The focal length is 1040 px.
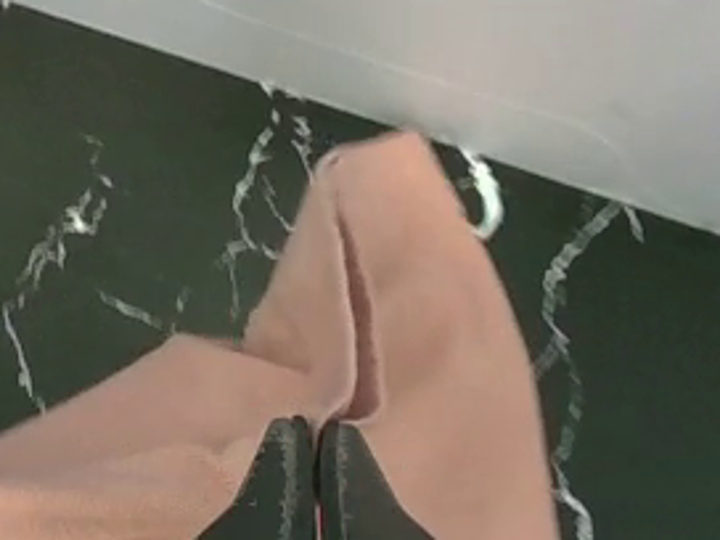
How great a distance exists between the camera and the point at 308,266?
26.0cm

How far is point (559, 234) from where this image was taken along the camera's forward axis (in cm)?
28.4

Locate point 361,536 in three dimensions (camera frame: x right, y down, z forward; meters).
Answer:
(0.000, 0.026, 0.101)

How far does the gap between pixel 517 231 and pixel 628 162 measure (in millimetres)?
34

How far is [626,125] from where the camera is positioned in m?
0.263

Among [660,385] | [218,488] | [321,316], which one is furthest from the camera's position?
[660,385]

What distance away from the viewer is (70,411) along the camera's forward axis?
0.780ft

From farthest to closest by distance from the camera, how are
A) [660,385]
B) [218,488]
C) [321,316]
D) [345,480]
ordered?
[660,385], [321,316], [218,488], [345,480]

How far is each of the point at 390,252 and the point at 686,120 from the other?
0.079 metres

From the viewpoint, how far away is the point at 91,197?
0.260 meters

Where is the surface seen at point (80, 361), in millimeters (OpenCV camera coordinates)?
(-66, 22, 244)

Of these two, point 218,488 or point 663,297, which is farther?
point 663,297

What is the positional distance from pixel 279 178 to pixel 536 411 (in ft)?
0.293

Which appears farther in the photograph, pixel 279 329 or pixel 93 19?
pixel 93 19

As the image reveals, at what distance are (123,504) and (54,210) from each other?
0.264 feet

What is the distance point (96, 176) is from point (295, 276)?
2.24 inches

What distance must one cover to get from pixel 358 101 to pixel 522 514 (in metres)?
0.115

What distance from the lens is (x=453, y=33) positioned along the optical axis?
0.814ft

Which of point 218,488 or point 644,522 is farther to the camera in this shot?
point 644,522

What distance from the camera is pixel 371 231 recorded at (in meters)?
0.263

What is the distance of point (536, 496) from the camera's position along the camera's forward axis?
252 millimetres

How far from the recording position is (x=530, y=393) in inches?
10.37

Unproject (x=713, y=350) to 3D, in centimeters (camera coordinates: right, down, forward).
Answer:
(9.5, 2.2, 28.0)
